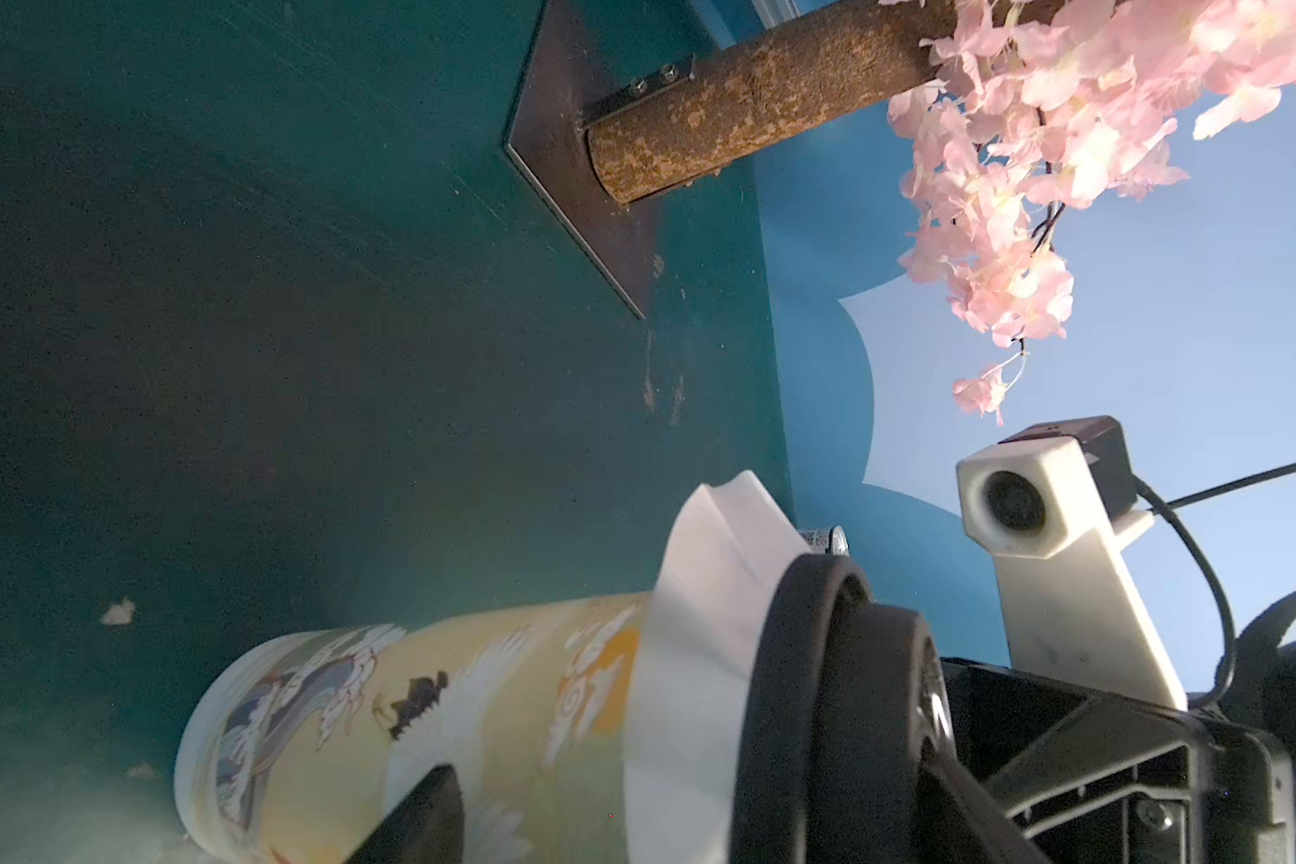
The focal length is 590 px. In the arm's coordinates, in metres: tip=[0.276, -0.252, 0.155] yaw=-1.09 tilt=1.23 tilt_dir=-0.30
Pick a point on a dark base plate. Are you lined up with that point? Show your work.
Dark base plate: pixel (566, 82)
Spot straight below the gripper: (336, 702)
Gap right in the picture: about 0.125 m
Gap up in the picture: about 0.285 m
Picture right, in the arm's axes = (cos(yaw), sin(yaw)) = (cos(-1.09), sin(-1.09)) = (0.462, -0.887)
Picture up, in the arm's axes = (-sin(yaw), cos(yaw)) = (0.887, 0.462)
Move = gap right * picture right + gap up * picture up = 0.125 * (0.462, -0.887) + 0.285 * (0.887, 0.462) = (0.311, 0.021) m
Goal = tip + move = (0.276, -0.252) + (0.311, 0.021) = (0.587, -0.231) m
Length of the move = sqrt(0.311^2 + 0.021^2) = 0.312 m
Lined up (within 0.02 m)? 0.312 >= 0.02, so no
